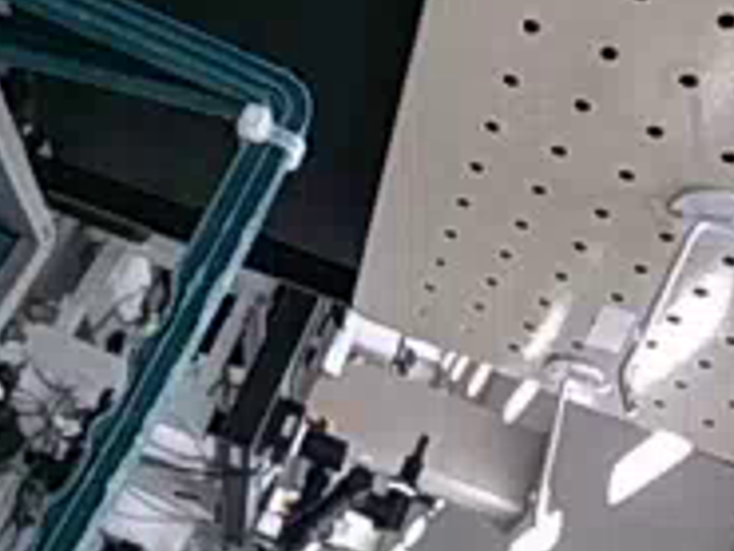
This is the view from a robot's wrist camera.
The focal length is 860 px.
Is pixel (232, 17) or the carry-handle @ (216, 255) the nearer one?
1: the carry-handle @ (216, 255)
2: pixel (232, 17)
Answer: 1
Am I right that pixel (208, 223) is closer to the camera than pixel (732, 283), or not?
1: No
2: Yes
Answer: 2
Check whether pixel (247, 25) lies at a greater depth than pixel (565, 184).
1: Yes
2: No
Answer: 1
